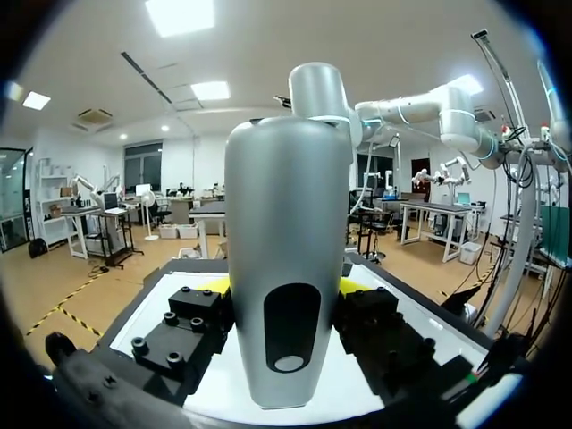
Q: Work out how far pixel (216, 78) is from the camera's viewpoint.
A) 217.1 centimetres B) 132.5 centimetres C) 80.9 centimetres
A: A
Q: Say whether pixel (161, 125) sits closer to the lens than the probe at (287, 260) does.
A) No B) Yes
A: A
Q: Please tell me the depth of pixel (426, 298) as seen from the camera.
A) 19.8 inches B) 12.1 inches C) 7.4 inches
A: B
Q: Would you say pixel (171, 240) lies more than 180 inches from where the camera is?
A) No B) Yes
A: A
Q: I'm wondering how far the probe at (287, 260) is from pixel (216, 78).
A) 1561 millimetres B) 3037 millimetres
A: B
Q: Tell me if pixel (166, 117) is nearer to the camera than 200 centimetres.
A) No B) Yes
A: A
